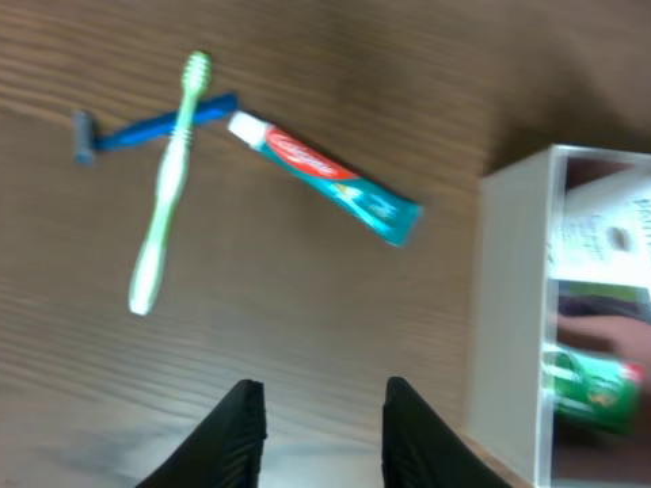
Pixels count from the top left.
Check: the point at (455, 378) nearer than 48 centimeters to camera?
yes
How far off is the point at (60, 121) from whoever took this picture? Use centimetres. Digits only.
30.6
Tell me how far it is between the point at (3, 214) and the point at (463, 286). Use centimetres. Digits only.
33.3
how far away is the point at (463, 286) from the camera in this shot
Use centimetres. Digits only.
33.3
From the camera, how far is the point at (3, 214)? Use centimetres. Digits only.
29.7
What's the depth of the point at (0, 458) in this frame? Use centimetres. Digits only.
28.5
